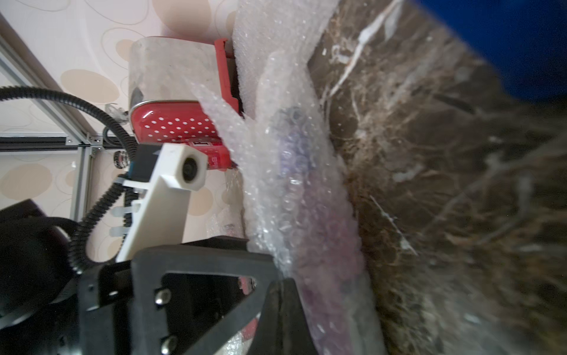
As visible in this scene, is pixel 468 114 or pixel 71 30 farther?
pixel 71 30

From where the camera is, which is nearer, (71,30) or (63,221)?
(63,221)

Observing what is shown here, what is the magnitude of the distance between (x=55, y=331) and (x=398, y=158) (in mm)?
232

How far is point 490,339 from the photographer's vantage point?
70 mm

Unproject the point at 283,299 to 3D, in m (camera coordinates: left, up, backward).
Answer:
(0.000, -0.045, -0.079)

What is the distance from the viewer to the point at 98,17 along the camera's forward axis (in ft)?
1.24

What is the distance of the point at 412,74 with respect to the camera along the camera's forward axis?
0.291 ft

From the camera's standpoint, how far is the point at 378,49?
104mm

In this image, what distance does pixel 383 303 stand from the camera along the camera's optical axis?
0.369ft

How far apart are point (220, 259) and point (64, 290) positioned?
12.5cm

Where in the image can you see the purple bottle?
(295, 144)

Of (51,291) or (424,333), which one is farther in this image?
(51,291)

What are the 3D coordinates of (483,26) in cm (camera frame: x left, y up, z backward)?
(-6.7, 4.7, -6.6)

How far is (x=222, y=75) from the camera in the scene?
1.212ft

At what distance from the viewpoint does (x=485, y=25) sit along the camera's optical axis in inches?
2.60

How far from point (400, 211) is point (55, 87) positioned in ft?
2.44

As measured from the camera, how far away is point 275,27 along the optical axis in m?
0.22

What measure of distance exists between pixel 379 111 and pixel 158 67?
1.242 ft
